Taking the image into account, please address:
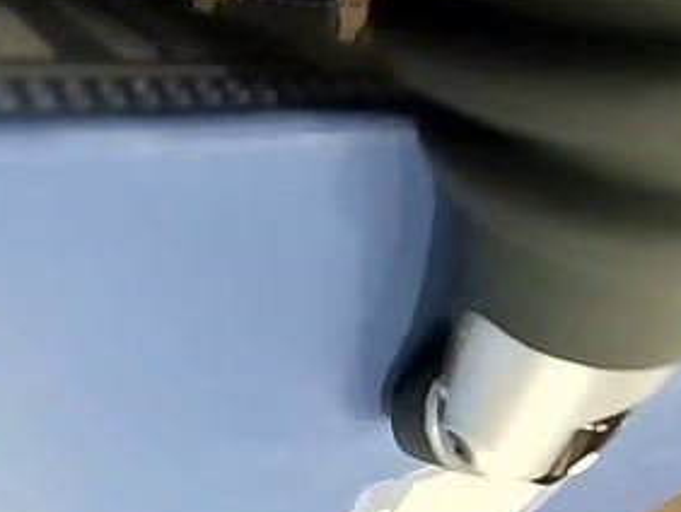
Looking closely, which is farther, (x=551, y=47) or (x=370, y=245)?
(x=370, y=245)

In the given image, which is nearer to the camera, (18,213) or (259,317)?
(18,213)

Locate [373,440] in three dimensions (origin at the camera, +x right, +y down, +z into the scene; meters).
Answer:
(0.005, 0.028, 0.112)

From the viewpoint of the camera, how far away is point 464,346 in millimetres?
90

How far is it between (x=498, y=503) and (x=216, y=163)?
0.116 metres

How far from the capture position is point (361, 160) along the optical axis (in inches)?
2.98

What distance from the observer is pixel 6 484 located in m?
0.073

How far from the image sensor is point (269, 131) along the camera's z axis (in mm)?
68

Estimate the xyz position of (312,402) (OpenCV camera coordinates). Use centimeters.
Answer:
(-0.4, 1.9, 9.7)

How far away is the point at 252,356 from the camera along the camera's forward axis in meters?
0.085

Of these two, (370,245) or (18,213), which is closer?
(18,213)

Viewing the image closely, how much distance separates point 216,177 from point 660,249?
3.7 centimetres

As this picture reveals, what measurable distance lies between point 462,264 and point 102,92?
0.045 m

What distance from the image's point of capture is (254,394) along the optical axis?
0.293 ft

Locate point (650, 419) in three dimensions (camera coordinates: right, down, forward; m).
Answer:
(0.066, 0.036, 0.174)

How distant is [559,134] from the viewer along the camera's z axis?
0.212ft

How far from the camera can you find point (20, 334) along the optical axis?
63mm

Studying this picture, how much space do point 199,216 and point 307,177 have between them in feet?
0.037

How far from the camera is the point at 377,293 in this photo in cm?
9.0

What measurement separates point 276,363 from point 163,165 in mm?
33
